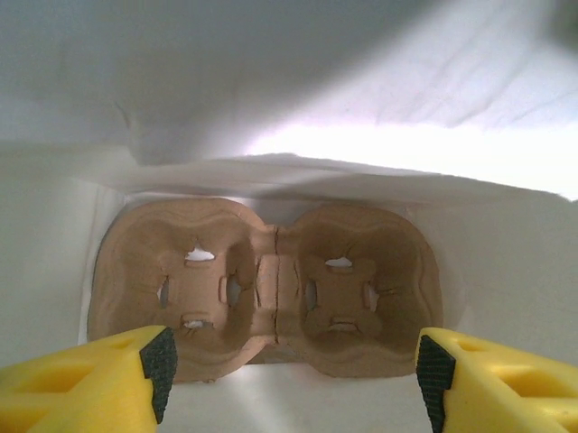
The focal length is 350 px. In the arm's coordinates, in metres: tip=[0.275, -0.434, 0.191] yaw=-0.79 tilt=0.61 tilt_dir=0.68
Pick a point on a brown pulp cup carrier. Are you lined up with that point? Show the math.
Brown pulp cup carrier: at (356, 328)
Where the gripper would land if it went straight down: (280, 297)
Error right in the image ≈ 0.055 m
Error up in the image ≈ -0.025 m
Image right, in the arm's axes = (cos(yaw), sin(yaw)) = (cos(-0.79), sin(-0.79)) = (0.704, -0.710)
Image up, in the arm's axes = (-sin(yaw), cos(yaw)) = (0.710, 0.704)
Move = error right × image right + error up × image up = 0.055 × (0.704, -0.710) + (-0.025) × (0.710, 0.704) = (0.021, -0.057) m
Target = tip + move = (0.275, -0.434) + (0.021, -0.057) = (0.296, -0.491) m
Length of the move = √(0.021² + (-0.057)²) = 0.061 m
Lined up (within 0.02 m)? 0.061 ≥ 0.02, so no
